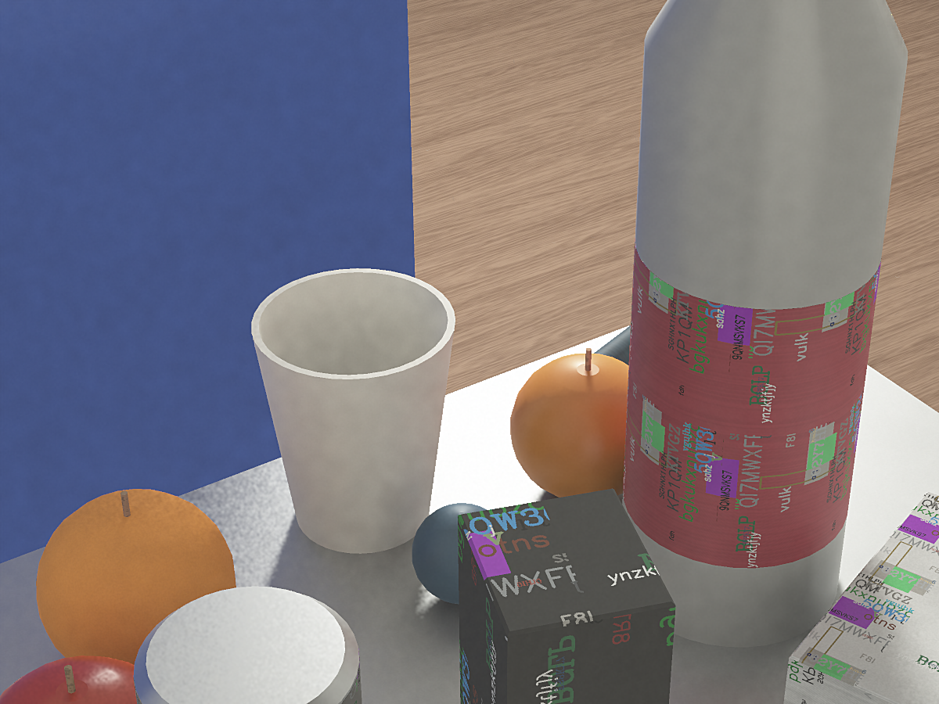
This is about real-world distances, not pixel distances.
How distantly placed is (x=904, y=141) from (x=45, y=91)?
2.14m

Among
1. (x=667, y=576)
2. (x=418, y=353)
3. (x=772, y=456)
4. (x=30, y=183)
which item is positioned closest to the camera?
(x=772, y=456)

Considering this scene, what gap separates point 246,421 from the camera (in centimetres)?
127.1

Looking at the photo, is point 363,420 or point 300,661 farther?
point 363,420

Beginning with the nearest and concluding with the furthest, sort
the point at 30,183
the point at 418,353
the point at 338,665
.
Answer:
the point at 338,665, the point at 418,353, the point at 30,183

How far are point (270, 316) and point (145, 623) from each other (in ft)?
0.48

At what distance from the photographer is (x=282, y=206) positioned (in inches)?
47.37

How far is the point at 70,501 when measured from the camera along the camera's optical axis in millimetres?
1220

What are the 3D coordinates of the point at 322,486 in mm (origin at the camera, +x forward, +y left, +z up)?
(753, 59, -54)

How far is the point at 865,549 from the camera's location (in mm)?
775

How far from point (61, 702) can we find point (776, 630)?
0.28 meters

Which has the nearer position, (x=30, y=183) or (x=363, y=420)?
(x=363, y=420)

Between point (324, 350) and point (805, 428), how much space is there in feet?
0.71

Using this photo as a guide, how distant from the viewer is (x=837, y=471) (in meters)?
0.70

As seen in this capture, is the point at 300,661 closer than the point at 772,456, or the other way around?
the point at 300,661

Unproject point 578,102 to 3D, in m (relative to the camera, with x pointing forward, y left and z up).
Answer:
(3.112, -0.181, 0.414)

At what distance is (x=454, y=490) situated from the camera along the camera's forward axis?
810mm

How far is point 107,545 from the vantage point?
677 millimetres

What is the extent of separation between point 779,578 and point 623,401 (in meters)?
0.10

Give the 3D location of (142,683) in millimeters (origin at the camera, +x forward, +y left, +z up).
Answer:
(541, 94, -96)

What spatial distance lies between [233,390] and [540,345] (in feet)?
4.20

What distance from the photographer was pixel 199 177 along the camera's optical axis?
1.16 metres

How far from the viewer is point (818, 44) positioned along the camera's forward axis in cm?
59.6
